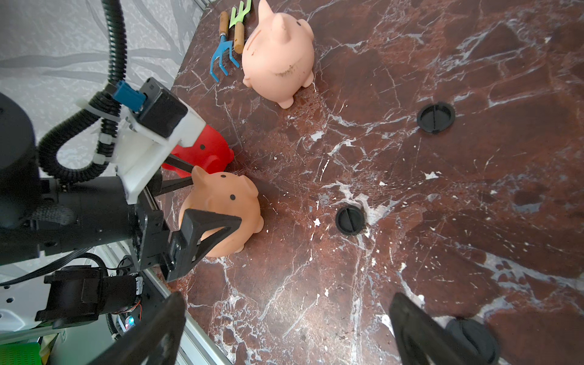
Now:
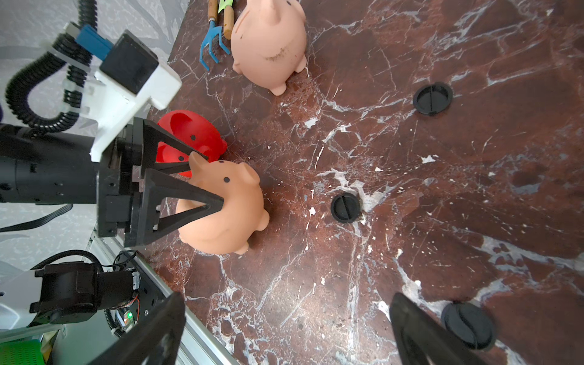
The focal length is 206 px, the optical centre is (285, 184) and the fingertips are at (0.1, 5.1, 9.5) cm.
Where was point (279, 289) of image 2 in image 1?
[283, 299]
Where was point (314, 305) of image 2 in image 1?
[317, 316]
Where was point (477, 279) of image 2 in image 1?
[480, 296]
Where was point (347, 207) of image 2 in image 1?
[351, 219]
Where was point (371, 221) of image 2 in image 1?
[375, 234]
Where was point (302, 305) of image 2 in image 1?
[305, 316]
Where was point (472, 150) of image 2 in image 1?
[474, 168]
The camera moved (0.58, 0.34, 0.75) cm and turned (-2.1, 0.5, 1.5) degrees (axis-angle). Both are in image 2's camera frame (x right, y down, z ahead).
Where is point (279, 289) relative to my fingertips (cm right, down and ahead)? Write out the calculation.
Same point in image 1: (283, 299)
Lens distortion: small
Corrected for the turn = (283, 299) rotated by (2.1, -0.5, -1.5) degrees = (284, 289)
Shift in x = 284 - 279 = 5 px, too small to triangulate
Estimated depth ≈ 27.7 cm
Right of the camera ≈ -0.8 cm
Down from the camera ≈ 13.3 cm
Offset = (right, down, depth) - fingertips = (-0.8, 13.3, 27.7) - (0.1, 5.1, 9.5) = (-0.9, 8.2, 18.2) cm
Between the fingers? no
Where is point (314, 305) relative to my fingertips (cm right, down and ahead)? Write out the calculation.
Same point in image 1: (317, 316)
Lens distortion: small
Corrected for the turn = (317, 316) rotated by (2.1, -0.5, -1.5) degrees = (318, 305)
Shift in x = 318 - 314 = 4 px, too small to triangulate
Estimated depth ≈ 25.0 cm
Right of the camera ≈ 3.6 cm
Down from the camera ≈ 13.8 cm
Offset = (right, down, depth) - fingertips = (3.6, 13.8, 25.0) - (0.1, 5.1, 9.5) = (3.5, 8.7, 15.5) cm
Between the fingers? no
